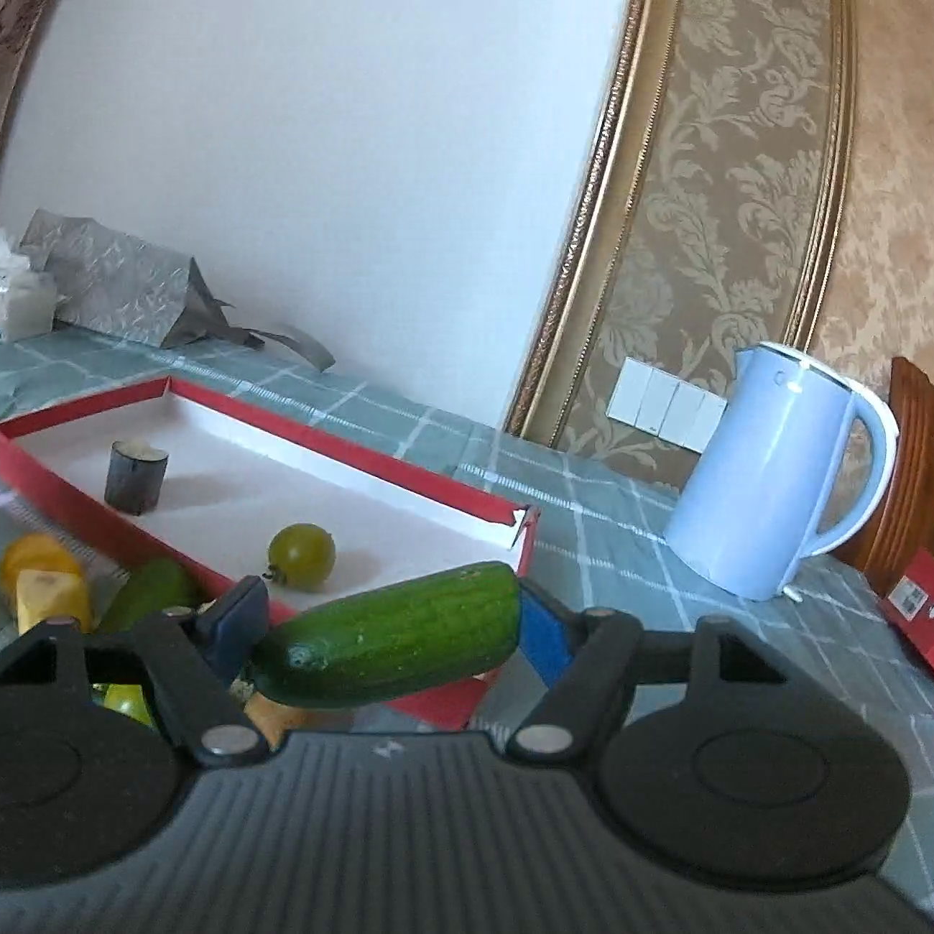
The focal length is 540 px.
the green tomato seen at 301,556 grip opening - 3.5 centimeters
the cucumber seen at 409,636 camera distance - 11.8 centimeters
